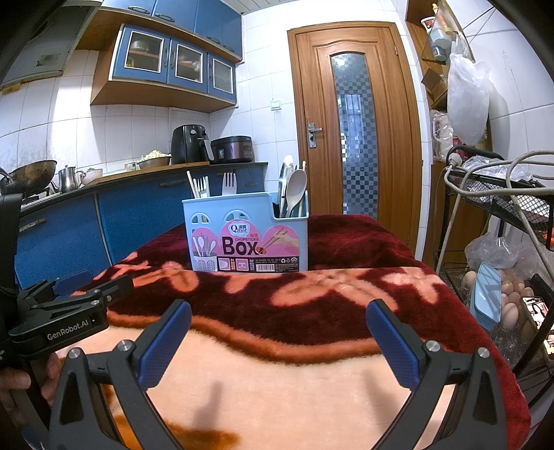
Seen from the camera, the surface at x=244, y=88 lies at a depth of 137.9 centimeters.
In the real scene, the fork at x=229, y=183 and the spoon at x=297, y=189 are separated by 11.2 centimeters, point to point.
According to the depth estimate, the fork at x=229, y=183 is 33.8 centimeters from the camera.
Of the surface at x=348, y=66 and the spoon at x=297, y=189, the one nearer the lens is the spoon at x=297, y=189.
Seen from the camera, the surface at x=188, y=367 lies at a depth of 13.9 centimeters.
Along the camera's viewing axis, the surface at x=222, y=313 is 20.8 centimeters out.
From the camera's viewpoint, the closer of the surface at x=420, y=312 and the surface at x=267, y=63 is the surface at x=420, y=312.
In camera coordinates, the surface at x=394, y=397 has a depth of 9.7 centimeters.
